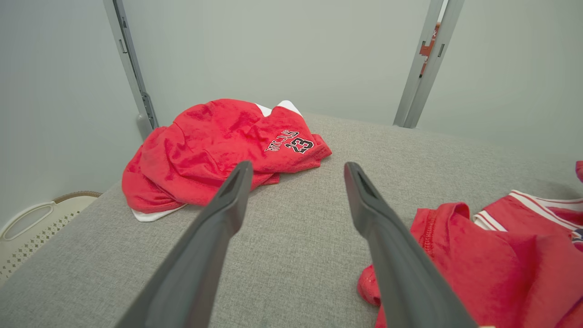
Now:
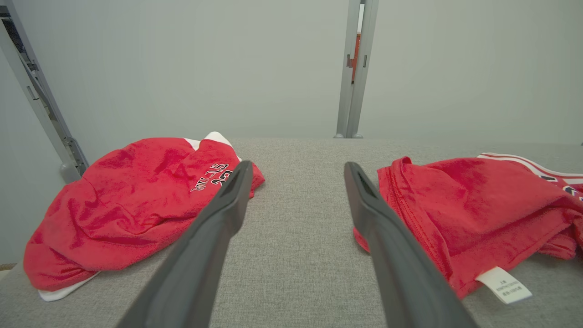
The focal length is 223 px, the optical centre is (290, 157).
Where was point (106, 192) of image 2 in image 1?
[192, 139]
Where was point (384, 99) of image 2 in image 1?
[455, 94]
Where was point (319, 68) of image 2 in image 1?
[390, 52]
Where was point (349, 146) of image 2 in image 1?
[415, 136]
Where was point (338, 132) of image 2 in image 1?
[396, 123]
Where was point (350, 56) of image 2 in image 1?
[425, 43]
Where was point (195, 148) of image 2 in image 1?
[265, 114]
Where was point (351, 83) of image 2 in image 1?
[419, 76]
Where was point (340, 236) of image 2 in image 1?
[407, 218]
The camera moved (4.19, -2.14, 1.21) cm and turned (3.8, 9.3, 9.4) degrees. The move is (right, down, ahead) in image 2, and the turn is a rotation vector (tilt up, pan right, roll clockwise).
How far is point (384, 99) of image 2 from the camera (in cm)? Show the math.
Match in image 1: (455, 94)
Lens distortion: small
Without the rotation = (455, 94) rotated by (-3.8, -9.3, -9.4) degrees = (393, 94)
Disparity in x = 393 - 384 = 9 px, too small to triangulate
Depth ≈ 71.7 cm
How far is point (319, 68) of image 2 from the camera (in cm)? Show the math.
Match in image 1: (390, 52)
Lens distortion: small
Without the rotation = (390, 52) rotated by (-3.8, -9.3, -9.4) degrees = (332, 63)
Disparity in x = 332 - 319 = 13 px
Pixels from centre = 332 - 290 = 42 px
Depth = (focal length · move right - pixels from centre · move ahead) / disparity = (223 · 4.19 - 42 · 1.21) / 13 = (934.37 - 50.82) / 13 = 883.55 / 13 = 68.0 cm
